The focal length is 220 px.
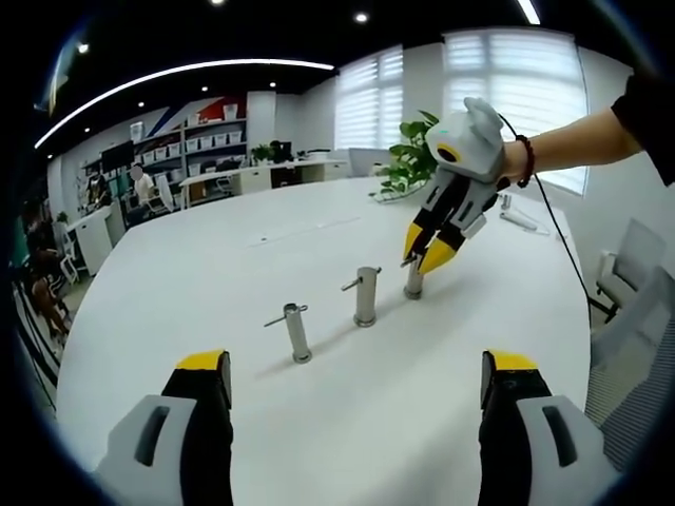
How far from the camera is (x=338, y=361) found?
0.20m

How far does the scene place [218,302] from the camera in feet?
0.86

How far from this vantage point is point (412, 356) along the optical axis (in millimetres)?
198

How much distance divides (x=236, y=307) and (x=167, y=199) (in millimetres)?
4178

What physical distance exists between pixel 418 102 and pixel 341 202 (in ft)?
8.91

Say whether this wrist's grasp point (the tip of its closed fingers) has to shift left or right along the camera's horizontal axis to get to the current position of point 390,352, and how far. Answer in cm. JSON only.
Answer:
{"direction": "right", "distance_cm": 3.6}

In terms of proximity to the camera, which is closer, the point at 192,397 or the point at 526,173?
the point at 192,397

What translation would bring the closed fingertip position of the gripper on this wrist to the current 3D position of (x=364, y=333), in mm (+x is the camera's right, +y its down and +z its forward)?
(11, 24, 114)

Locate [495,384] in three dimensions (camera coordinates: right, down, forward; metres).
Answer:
(0.060, 0.053, 0.067)

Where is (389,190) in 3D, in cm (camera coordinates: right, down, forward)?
(12.9, -21.8, 70.8)

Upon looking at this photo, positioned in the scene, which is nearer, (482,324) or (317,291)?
(482,324)

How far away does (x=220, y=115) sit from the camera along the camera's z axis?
376.0 cm

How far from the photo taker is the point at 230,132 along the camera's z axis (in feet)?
13.06

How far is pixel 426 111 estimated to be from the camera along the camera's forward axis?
2.37 meters

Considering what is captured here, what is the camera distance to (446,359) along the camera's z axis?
0.19 meters

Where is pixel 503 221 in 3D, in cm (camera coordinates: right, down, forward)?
(52.4, -11.8, 63.0)

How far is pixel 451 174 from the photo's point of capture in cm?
23.1

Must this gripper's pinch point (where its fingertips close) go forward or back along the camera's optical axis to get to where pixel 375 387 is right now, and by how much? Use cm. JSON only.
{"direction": "forward", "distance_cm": 5.4}

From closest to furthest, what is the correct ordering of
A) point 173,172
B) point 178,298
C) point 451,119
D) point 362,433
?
point 362,433
point 451,119
point 178,298
point 173,172

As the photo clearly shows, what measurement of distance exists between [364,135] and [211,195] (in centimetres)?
321.2

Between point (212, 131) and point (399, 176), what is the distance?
506.6 cm

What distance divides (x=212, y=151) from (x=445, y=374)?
17.870ft

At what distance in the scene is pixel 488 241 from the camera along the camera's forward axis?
0.46 m

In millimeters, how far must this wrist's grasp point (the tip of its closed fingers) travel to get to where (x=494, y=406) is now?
77

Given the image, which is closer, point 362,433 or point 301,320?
point 362,433

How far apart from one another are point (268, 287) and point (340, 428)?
21.7cm

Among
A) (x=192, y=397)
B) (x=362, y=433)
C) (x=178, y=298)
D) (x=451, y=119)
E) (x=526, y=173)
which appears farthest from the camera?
(x=178, y=298)
